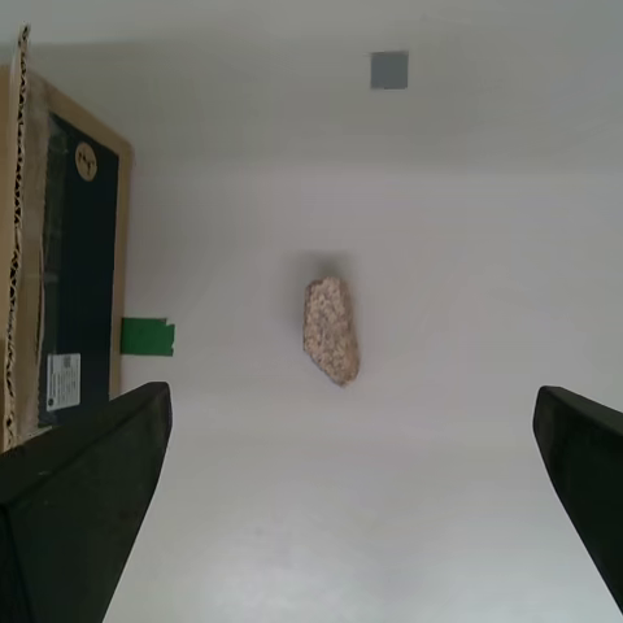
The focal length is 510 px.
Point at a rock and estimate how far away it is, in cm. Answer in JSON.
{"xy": [331, 343], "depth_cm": 30.4}
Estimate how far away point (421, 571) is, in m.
0.326
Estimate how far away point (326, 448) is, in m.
0.334
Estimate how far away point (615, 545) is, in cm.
8.3
